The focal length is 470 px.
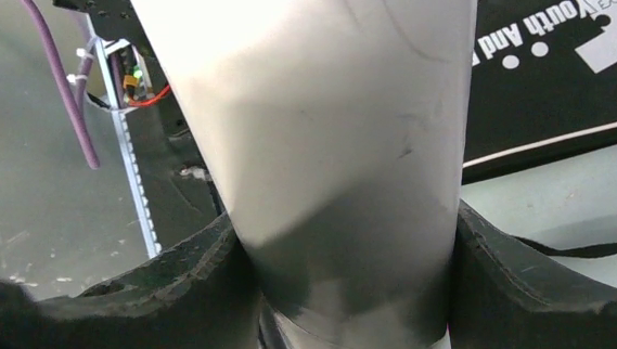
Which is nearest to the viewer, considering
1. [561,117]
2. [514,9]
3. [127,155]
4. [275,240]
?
[275,240]

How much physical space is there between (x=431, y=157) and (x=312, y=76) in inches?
1.12

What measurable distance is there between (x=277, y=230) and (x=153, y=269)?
0.078ft

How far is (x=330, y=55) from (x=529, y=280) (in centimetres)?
5.0

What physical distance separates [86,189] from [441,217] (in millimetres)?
417

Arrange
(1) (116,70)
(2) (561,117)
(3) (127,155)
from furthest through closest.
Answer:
(1) (116,70) → (3) (127,155) → (2) (561,117)

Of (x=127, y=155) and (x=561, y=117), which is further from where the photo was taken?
(x=127, y=155)

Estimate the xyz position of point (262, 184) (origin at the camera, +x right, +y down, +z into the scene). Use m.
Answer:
(-0.008, 0.002, 0.082)

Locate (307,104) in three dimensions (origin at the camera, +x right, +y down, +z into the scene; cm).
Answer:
(0.0, -1.0, 6.8)

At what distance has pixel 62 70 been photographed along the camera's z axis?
474mm

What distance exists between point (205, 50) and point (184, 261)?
0.045 m

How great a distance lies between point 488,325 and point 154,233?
365mm

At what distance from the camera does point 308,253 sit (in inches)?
3.61

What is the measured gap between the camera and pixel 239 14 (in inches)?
2.38

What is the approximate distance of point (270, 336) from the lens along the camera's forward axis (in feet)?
1.197

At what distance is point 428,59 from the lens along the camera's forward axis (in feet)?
0.224

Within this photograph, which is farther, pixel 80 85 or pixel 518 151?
pixel 80 85

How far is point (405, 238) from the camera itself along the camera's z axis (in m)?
0.090

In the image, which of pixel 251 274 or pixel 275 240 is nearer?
pixel 275 240

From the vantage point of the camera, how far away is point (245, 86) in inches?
2.68

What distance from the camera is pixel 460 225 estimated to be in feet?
0.360

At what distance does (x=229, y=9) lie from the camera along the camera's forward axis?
0.060m

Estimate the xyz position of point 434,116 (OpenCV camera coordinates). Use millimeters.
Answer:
(21, -10, 76)
